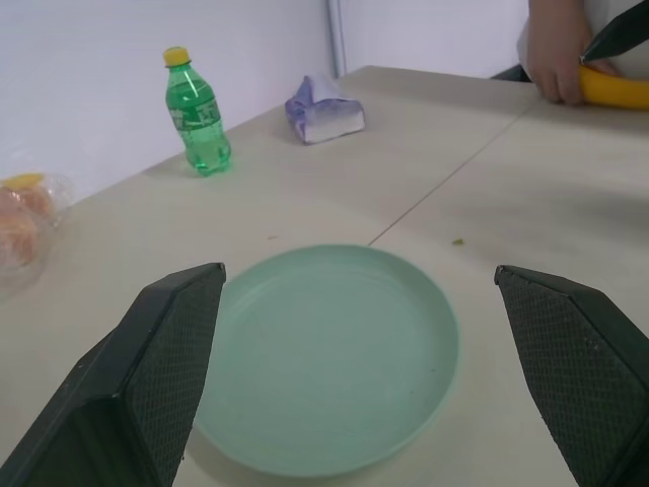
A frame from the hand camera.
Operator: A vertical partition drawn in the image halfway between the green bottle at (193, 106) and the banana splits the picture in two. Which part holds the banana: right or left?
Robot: right
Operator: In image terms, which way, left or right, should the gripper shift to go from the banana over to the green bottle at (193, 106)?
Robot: left
